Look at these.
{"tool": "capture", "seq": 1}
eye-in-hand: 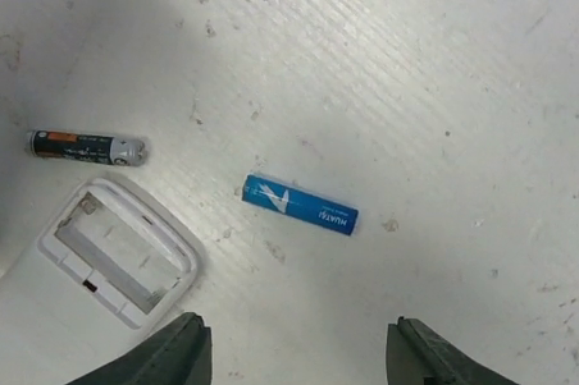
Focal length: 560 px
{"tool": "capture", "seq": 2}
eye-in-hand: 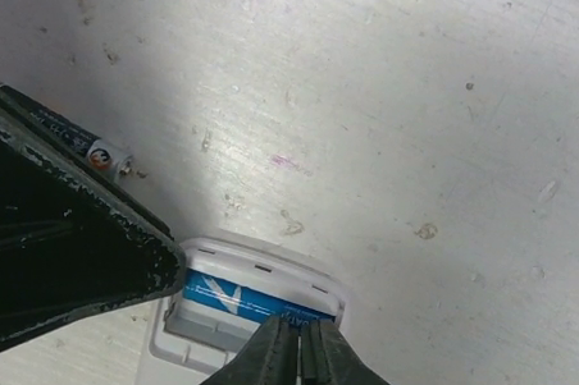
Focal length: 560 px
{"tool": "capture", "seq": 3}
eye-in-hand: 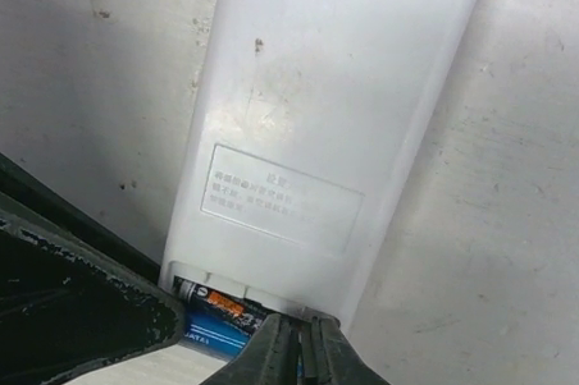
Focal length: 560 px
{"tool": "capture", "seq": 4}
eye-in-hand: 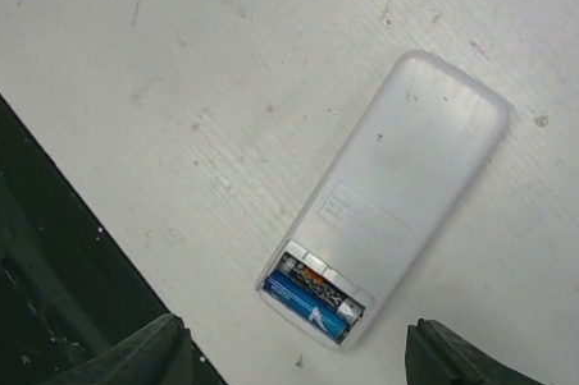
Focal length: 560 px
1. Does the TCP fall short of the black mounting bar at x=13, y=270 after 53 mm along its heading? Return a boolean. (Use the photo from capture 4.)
true
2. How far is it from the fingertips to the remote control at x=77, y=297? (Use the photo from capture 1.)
~99 mm
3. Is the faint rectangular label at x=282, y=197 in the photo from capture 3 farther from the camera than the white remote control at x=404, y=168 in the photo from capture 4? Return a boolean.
false
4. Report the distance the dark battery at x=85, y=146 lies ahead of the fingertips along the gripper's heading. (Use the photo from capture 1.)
~77 mm
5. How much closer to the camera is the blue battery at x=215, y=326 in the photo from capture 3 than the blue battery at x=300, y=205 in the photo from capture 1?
43 mm
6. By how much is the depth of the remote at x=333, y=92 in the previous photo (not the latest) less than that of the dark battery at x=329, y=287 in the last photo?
127 mm
